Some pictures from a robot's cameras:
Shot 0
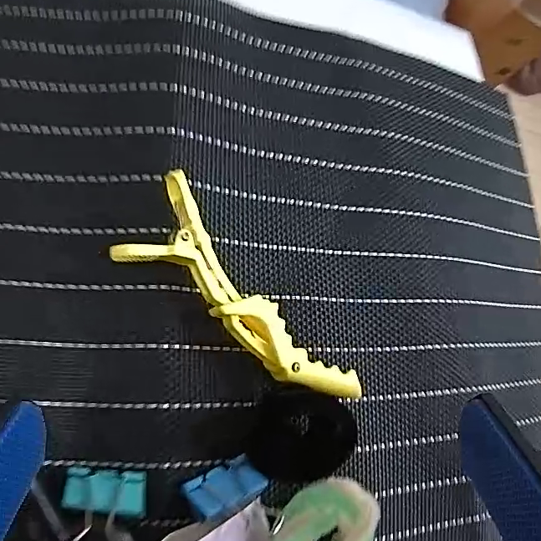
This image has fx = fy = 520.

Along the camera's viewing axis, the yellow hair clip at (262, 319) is 17.3 cm out.
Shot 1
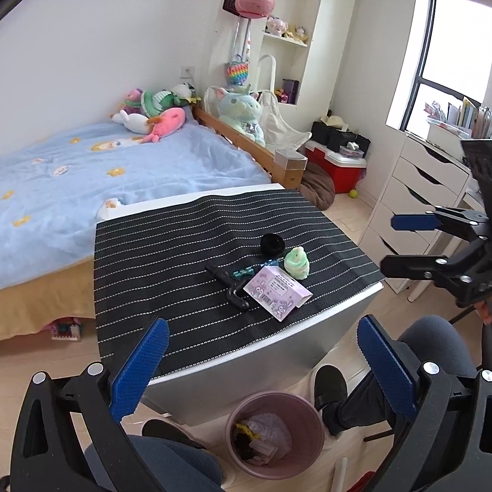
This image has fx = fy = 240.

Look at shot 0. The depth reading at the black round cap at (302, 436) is 16.3 cm.
